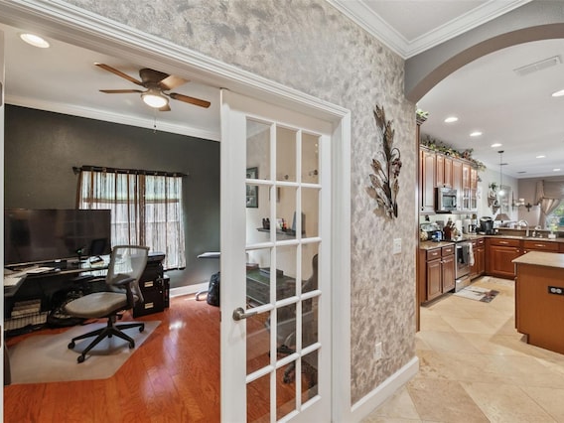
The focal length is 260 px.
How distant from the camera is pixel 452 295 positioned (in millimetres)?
4406

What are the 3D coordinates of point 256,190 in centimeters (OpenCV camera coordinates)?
(-14, -12, 142)

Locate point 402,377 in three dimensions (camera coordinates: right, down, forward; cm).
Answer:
(102, 140, 212)

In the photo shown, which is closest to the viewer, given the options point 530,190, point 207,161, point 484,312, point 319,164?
point 319,164

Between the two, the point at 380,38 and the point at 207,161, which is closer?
the point at 380,38

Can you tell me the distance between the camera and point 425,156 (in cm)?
417

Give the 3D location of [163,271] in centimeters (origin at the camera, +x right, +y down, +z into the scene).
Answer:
(-177, 89, 388)

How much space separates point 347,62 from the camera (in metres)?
1.68

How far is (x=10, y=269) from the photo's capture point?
2952 mm

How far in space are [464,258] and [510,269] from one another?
158cm

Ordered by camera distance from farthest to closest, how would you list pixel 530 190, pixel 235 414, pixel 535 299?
1. pixel 530 190
2. pixel 535 299
3. pixel 235 414

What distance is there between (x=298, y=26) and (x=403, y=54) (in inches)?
44.9

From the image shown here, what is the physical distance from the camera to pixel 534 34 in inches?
61.3

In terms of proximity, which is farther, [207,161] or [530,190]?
[530,190]

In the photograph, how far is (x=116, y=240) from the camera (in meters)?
3.87

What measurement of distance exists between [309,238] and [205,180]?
11.7ft

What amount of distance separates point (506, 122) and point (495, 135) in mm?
728

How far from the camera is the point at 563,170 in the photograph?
816cm

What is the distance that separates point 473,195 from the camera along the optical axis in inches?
226

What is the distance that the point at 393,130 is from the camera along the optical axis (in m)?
2.03

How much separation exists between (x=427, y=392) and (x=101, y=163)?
15.3 feet

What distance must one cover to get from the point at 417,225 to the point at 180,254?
3692 millimetres

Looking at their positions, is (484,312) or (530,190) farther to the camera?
(530,190)
